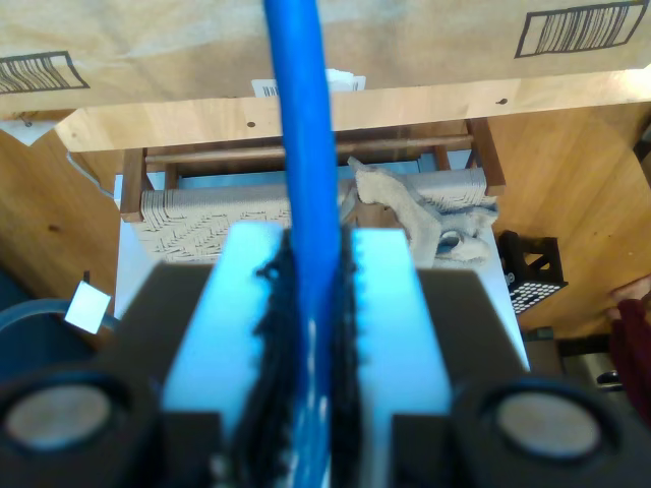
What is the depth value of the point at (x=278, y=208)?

About 1.411m from the camera.

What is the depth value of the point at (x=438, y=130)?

About 1.607m from the camera.

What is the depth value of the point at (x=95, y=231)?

About 2.106m from the camera.

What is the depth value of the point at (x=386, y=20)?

About 0.372m from the camera.

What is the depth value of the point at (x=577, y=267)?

About 2.648m from the camera.

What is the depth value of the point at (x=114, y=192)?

About 1.822m from the camera.

